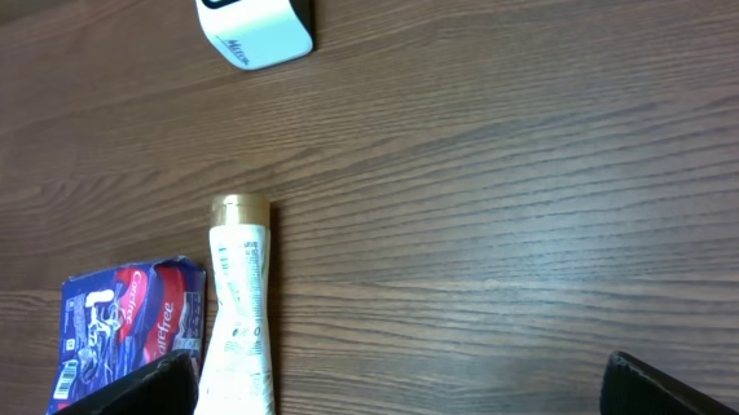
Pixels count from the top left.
Question: Which direction should a lid resting on the white scanner be shifted in the image to cover the purple pack instead, right or left?
Answer: Left

Question: Moving from the white scanner to the purple pack, does the horizontal pixel coordinate increase?
Answer: No

